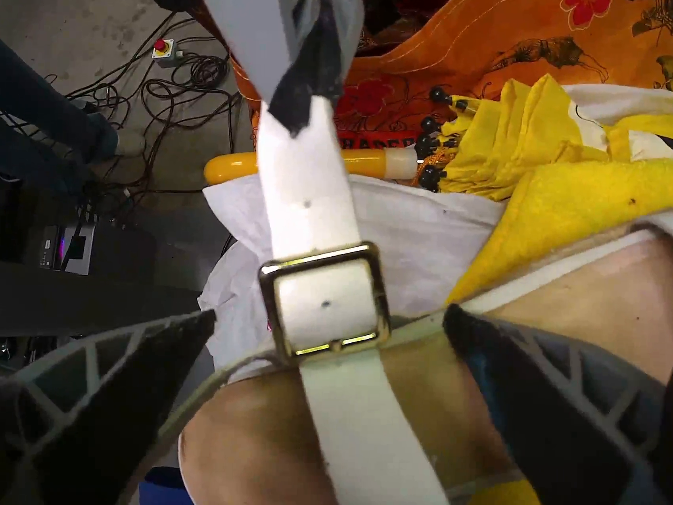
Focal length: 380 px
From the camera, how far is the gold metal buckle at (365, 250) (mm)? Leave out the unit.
92
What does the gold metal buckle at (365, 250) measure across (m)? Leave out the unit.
0.029
